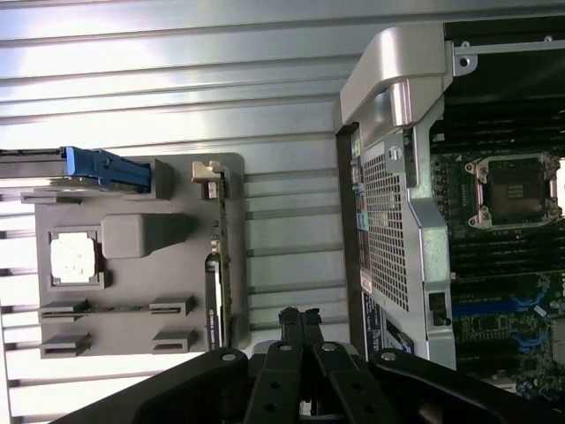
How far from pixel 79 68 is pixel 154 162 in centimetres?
15.3

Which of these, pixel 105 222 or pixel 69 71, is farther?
pixel 69 71

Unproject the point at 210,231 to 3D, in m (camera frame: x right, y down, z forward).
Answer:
(-0.074, 0.016, 0.364)

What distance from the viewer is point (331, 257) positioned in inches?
14.65

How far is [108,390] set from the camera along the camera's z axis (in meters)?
0.372

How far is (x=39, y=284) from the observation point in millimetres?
361

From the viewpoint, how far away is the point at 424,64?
201 millimetres

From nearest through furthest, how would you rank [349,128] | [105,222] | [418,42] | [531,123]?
[418,42]
[105,222]
[349,128]
[531,123]

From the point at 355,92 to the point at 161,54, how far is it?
0.225 meters

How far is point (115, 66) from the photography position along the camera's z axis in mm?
367

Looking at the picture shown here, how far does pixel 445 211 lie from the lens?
0.353 meters

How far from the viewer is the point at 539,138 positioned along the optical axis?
0.351 m

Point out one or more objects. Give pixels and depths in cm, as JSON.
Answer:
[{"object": "gpu", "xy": [218, 265], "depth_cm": 29.0}]

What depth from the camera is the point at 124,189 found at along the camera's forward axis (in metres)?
0.291

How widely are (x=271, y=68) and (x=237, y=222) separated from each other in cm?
16.7

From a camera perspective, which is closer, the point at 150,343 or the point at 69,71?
the point at 150,343

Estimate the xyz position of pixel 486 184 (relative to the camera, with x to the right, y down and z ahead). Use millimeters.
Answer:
(209, -33, 352)

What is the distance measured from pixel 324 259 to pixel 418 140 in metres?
0.185
